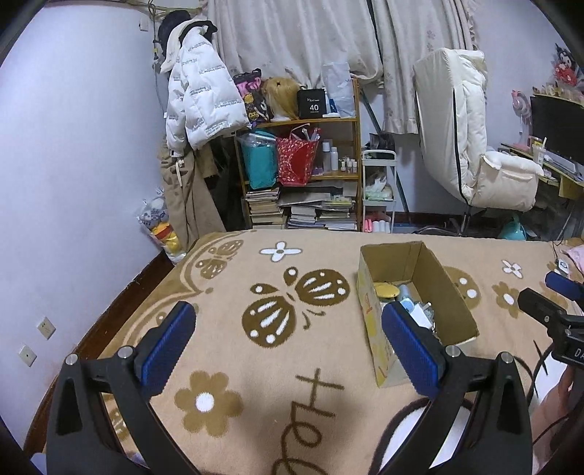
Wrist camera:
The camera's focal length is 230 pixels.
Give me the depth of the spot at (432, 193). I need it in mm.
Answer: 1379 mm or so.
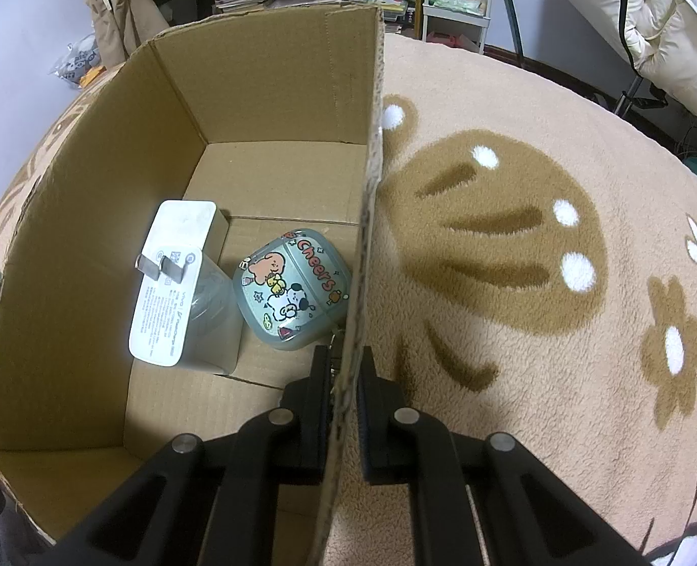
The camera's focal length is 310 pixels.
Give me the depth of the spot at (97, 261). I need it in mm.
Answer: 130 mm or so.
